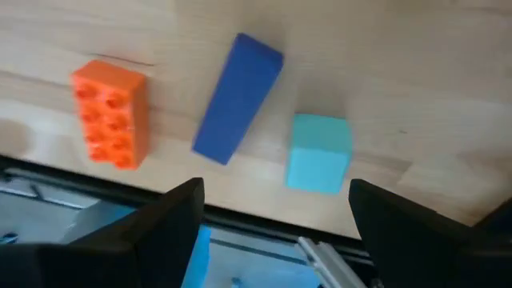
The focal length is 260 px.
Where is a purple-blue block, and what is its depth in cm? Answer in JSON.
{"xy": [253, 66], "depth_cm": 11.7}
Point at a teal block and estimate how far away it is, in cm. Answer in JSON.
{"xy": [321, 149], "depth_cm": 12.1}
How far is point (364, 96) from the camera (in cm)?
12.9
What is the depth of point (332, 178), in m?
0.130
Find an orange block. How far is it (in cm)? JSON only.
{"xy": [109, 86], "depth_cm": 12.9}
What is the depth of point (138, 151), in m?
0.163
